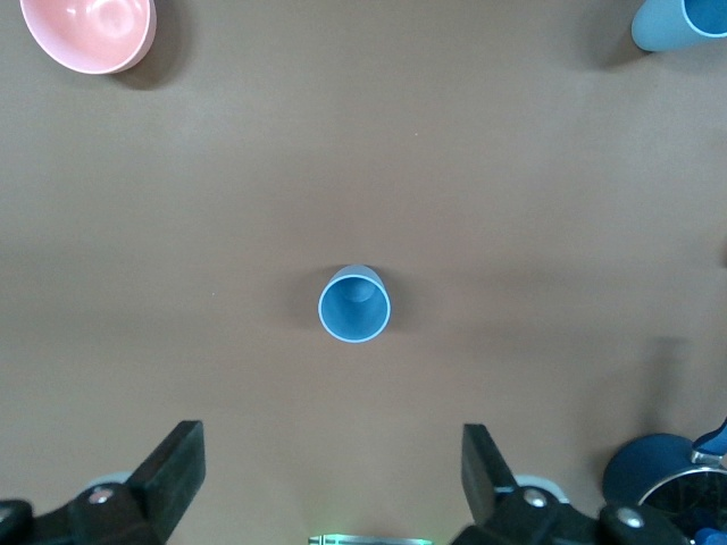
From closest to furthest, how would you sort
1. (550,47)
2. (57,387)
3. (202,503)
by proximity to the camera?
(550,47)
(57,387)
(202,503)

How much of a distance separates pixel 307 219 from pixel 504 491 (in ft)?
1.58

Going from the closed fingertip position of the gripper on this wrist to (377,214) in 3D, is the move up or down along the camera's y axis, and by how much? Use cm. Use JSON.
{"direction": "up", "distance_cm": 13.6}

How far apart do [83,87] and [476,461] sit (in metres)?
0.62

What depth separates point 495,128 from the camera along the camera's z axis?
532 mm

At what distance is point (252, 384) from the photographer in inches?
24.59

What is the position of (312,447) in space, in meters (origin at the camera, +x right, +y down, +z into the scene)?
(-0.079, 0.257, 0.649)

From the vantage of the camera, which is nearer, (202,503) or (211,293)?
(211,293)

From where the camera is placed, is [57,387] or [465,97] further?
[57,387]

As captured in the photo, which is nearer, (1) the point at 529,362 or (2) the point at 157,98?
(2) the point at 157,98

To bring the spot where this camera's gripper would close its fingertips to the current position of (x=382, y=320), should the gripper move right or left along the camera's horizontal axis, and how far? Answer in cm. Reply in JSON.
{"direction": "right", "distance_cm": 2.9}

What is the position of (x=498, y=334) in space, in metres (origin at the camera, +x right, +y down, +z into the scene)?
(0.180, 0.082, 0.599)

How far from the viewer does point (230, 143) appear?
542 mm

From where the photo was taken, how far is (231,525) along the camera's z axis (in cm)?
68.7

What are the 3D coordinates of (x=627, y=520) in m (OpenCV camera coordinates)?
(0.056, 0.053, 0.094)

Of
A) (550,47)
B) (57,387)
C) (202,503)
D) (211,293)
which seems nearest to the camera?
(550,47)

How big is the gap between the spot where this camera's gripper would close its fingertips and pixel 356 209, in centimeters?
42.0

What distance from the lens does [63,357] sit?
61.9cm

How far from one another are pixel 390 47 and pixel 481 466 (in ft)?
1.65

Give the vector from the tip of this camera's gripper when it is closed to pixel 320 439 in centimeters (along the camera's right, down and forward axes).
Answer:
(-5.6, 18.4, 48.1)

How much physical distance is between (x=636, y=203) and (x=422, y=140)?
0.28 metres

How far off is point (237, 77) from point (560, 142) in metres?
0.40

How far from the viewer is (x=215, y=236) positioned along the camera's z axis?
0.57 m

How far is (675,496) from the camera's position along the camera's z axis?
0.57 m

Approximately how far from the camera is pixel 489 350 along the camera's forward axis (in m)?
0.60

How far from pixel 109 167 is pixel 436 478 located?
62.7 centimetres

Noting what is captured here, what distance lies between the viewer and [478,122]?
0.53m
